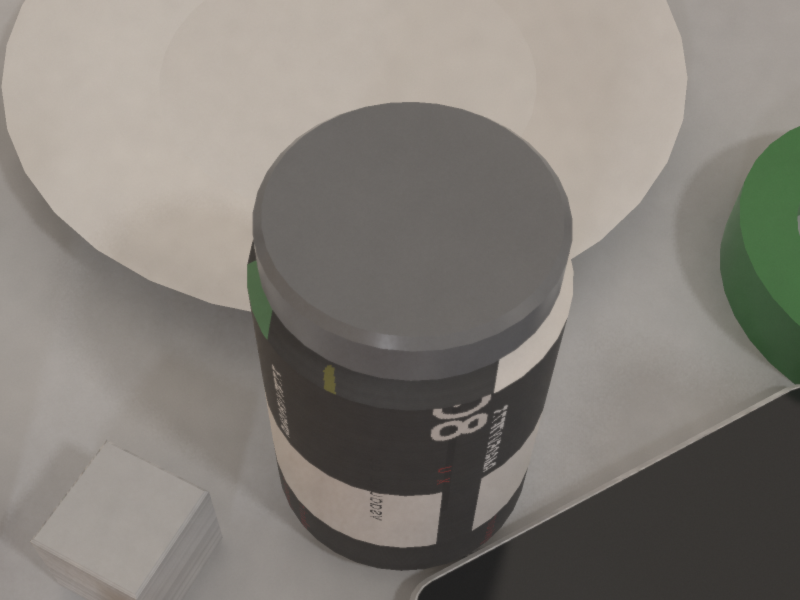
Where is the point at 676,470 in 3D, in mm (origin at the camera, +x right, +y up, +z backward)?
(80, -49, -306)

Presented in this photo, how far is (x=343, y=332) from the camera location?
0.20 meters

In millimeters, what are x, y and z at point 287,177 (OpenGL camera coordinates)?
(-24, 26, -225)

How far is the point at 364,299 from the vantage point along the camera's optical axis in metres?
0.21

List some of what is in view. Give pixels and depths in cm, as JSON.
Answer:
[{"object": "jar", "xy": [408, 325], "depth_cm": 20.4}]

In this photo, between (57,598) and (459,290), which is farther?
(57,598)

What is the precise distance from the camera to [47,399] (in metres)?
0.33

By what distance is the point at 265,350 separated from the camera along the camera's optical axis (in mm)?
232

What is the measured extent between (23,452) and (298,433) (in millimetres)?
112

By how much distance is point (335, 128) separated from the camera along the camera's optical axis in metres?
0.23

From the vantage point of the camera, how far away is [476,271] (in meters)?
0.21

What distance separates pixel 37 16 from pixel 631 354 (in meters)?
0.25

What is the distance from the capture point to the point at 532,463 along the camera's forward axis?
31.6 centimetres

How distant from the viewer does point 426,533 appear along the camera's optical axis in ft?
0.89

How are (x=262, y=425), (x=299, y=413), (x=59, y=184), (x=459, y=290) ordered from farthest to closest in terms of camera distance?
(x=59, y=184), (x=262, y=425), (x=299, y=413), (x=459, y=290)

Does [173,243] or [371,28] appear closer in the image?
[173,243]

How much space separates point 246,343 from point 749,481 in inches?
6.20

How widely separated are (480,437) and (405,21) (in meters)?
0.23
